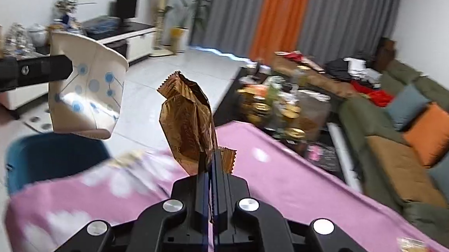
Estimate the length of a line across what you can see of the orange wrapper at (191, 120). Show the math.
Real span ≈ 2.6 cm
Edge pixels: (164, 131), (211, 113)
Apparent span = √((211 − 164)² + (131 − 113)²) = 50 px
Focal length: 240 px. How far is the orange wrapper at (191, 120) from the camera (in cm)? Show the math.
Distance = focal length × real span ÷ apparent span = 240 × 2.6 ÷ 50 = 12.5 cm
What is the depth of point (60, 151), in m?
0.417
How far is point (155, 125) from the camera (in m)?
1.673
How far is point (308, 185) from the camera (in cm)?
34.6
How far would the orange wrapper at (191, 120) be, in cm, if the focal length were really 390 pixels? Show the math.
Distance = focal length × real span ÷ apparent span = 390 × 2.6 ÷ 50 = 20.3 cm
